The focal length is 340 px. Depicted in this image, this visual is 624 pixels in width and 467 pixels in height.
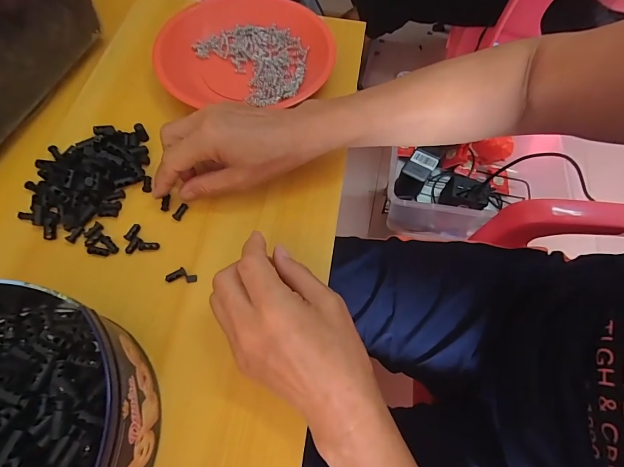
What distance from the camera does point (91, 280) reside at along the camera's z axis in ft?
0.960

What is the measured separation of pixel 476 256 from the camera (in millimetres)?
413

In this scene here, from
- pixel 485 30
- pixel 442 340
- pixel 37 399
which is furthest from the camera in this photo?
pixel 485 30

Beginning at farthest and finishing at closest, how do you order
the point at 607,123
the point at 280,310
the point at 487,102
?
the point at 487,102
the point at 607,123
the point at 280,310

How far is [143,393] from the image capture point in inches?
9.20

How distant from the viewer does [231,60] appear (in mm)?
413

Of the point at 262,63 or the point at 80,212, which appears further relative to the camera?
the point at 262,63

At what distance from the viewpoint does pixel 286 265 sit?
0.837 feet

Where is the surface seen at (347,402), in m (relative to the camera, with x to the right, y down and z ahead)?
(0.022, 0.104, 0.207)

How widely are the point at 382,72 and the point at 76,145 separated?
3.667 feet

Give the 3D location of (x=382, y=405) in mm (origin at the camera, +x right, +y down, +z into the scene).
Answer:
(45, 108, 213)

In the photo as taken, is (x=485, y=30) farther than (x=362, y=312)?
Yes

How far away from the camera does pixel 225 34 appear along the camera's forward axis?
0.427 m

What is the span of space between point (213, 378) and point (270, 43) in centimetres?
37.6

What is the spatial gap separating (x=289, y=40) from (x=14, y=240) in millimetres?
357

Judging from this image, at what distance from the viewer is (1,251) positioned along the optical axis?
0.301m

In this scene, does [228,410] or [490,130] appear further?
[490,130]

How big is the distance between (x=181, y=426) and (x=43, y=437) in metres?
0.081

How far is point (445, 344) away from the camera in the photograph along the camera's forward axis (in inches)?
15.84

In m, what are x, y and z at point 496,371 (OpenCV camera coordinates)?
(0.199, 0.150, 0.365)

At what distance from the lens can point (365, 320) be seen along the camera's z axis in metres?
0.421

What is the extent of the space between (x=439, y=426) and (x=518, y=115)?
37.2cm

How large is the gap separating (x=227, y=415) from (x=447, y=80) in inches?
12.90
